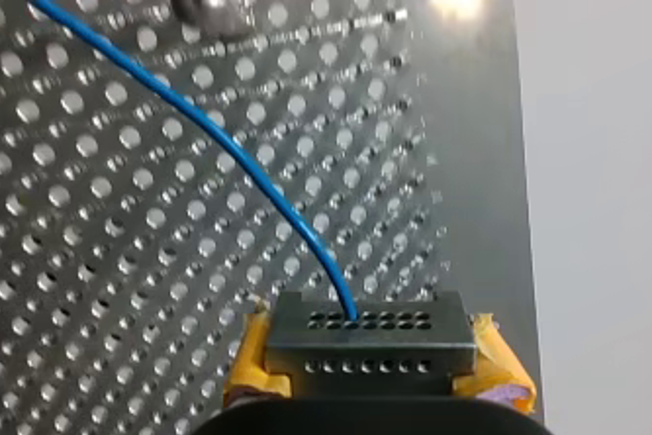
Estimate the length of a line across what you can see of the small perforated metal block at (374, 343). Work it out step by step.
Actual size ≈ 4.0 cm
Opposite edges: (267, 343), (472, 343)
Apparent size = 472 - 267 = 205 px
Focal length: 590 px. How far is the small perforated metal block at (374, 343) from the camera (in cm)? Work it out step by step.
Distance from the camera = focal length · actual size / apparent size = 590 · 4.0 / 205 = 11.5 cm
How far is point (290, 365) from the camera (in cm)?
11.5
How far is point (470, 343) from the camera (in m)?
0.11
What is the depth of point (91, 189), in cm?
28.5
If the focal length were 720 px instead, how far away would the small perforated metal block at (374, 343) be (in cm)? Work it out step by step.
Distance from the camera = focal length · actual size / apparent size = 720 · 4.0 / 205 = 14.0 cm
